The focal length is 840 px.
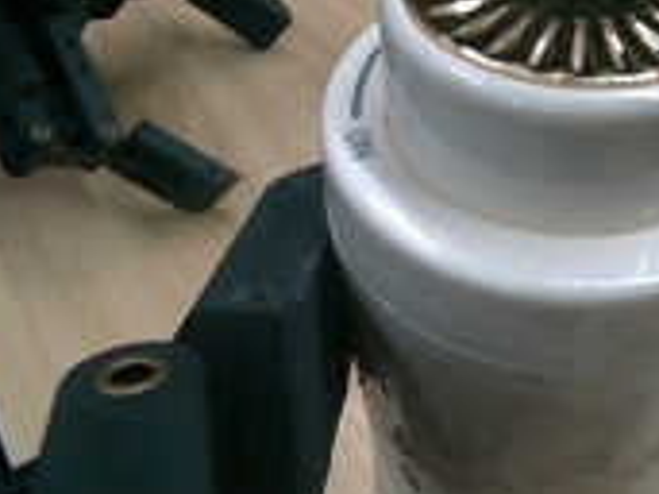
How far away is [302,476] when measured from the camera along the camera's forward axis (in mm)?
77

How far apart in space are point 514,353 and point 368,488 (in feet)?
0.592

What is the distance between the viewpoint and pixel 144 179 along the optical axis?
29.6 cm

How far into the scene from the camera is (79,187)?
33.5 cm

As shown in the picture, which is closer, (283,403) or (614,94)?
(614,94)

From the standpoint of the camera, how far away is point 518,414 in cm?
7.0

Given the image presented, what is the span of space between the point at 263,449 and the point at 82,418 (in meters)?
0.017

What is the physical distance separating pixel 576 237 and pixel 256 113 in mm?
297

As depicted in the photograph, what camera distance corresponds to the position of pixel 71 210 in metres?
0.328

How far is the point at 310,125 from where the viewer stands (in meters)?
0.339

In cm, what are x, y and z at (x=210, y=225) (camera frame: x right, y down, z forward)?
(-4.1, -0.8, 31.2)

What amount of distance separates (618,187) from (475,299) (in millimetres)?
13

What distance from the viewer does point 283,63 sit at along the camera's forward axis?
14.48 inches

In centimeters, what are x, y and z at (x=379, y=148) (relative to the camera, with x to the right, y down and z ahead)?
(0.4, -0.8, 6.8)

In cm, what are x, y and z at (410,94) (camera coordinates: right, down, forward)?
(0.6, -1.1, 6.1)

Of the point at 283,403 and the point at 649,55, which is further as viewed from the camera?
the point at 283,403

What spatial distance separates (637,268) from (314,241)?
0.112 feet

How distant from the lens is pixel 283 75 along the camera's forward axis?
362 millimetres

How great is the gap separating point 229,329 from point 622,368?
33mm

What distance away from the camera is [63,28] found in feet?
0.943
